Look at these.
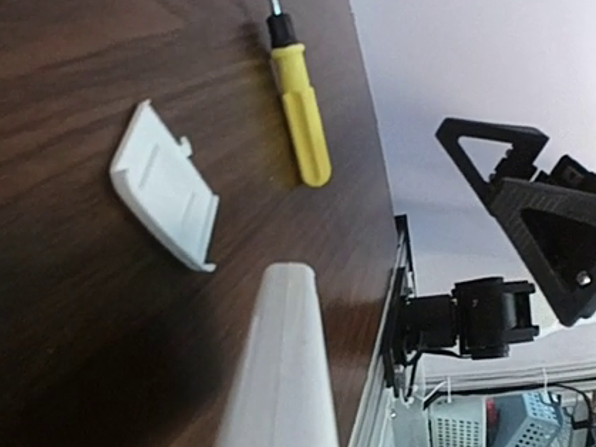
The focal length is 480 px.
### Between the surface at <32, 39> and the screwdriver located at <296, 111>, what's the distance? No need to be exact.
0.17 m.

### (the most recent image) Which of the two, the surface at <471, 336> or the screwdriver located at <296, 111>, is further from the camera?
The surface at <471, 336>.

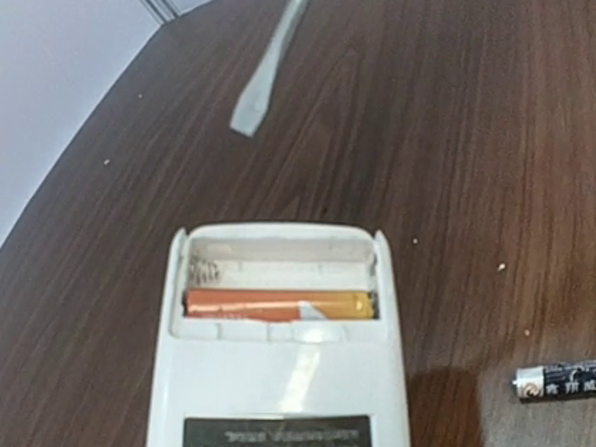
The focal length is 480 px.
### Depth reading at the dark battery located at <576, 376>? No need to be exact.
0.13 m.

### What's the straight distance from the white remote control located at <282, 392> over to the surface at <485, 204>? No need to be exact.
0.14 m.

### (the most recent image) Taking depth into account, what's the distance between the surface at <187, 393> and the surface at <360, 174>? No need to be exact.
0.18 m.

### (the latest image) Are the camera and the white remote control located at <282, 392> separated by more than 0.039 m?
Yes.

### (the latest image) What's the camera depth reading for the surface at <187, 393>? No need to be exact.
0.09 m.

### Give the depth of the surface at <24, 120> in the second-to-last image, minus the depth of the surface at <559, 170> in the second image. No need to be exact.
-0.09 m.

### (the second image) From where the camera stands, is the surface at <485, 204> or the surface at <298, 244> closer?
The surface at <298, 244>.

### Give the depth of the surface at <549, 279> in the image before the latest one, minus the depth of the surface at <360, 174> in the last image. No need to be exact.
-0.05 m.

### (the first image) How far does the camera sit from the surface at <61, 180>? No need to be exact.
0.10 m.

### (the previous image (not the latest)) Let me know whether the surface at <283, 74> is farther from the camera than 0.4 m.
No.

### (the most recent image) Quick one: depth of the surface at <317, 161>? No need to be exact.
0.28 m.

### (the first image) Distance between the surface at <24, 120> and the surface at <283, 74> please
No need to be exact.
0.18 m.

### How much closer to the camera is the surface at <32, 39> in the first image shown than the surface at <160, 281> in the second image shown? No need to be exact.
0.19 m.

